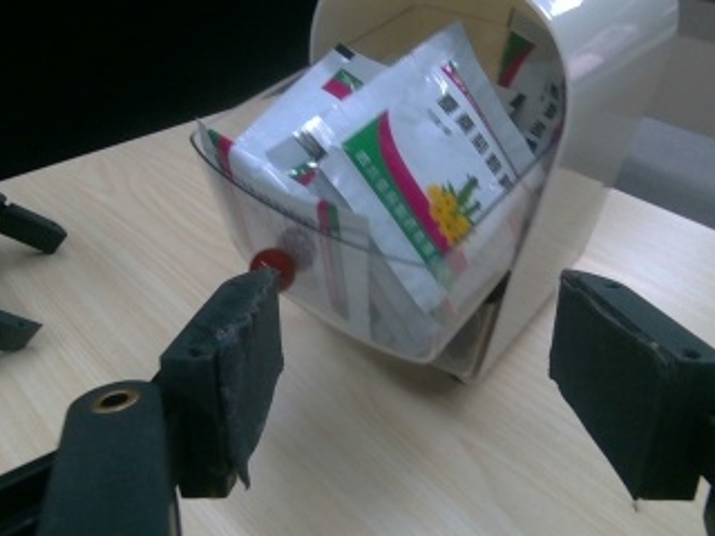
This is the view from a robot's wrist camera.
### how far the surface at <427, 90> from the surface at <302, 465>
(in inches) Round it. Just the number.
7

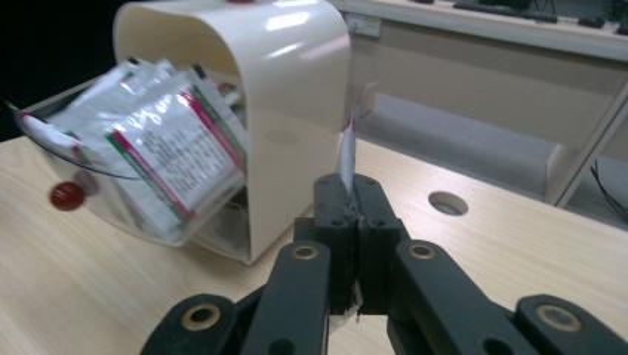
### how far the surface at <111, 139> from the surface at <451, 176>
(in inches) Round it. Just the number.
17

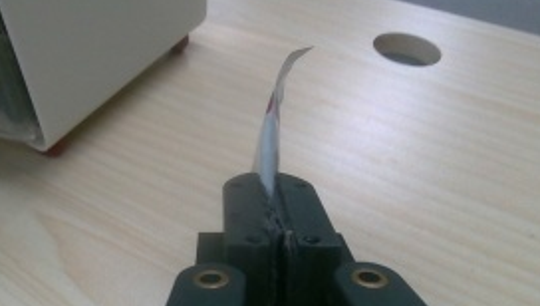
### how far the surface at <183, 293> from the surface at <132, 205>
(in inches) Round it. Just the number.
6

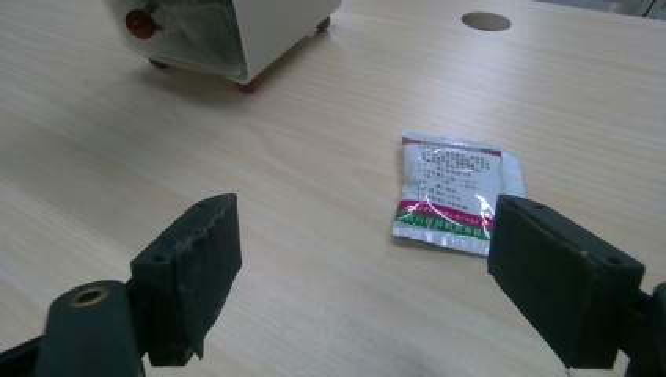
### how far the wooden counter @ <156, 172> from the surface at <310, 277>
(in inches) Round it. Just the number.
5

